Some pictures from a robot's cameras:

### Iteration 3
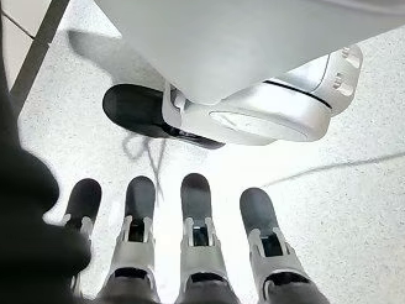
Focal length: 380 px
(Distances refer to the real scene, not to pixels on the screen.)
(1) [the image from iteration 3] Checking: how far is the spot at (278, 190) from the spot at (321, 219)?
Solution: 6.6cm

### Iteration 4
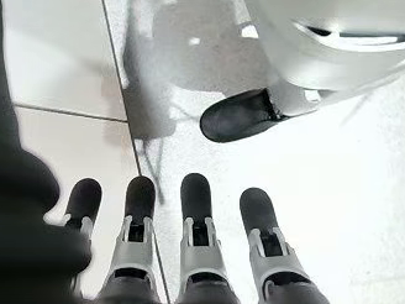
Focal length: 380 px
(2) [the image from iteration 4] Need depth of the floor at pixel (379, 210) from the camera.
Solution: 58.3cm
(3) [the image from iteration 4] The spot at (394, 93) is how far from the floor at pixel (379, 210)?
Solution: 16.3cm
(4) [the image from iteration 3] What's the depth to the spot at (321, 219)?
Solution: 55.6cm
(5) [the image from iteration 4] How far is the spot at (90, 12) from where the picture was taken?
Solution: 50.0cm
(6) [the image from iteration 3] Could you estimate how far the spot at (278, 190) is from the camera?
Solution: 54.9cm
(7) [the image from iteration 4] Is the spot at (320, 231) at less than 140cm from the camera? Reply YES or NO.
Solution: YES
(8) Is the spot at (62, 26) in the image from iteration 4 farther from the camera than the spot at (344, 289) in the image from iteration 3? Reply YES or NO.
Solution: NO
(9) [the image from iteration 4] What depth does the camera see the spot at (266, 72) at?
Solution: 58.7cm
